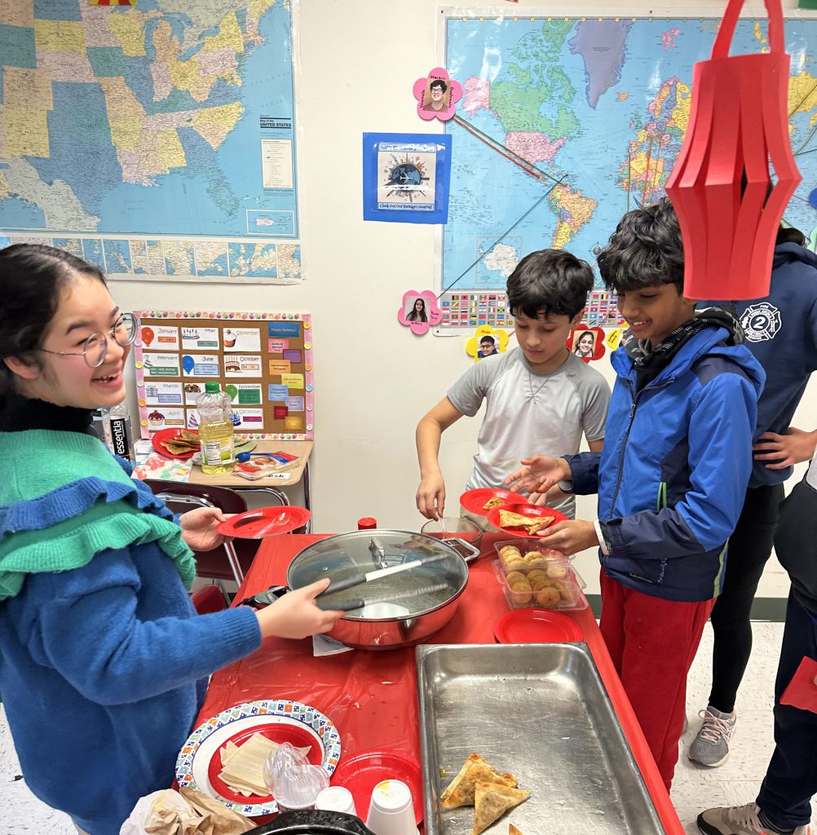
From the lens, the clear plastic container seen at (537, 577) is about 161.1 cm away.
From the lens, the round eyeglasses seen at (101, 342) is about 115.2 cm away.
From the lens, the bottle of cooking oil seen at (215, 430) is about 246.5 cm away.
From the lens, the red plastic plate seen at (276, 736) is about 126.7 cm away.
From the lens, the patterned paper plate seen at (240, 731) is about 126.8 cm away.
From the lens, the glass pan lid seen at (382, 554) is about 155.0 cm away.
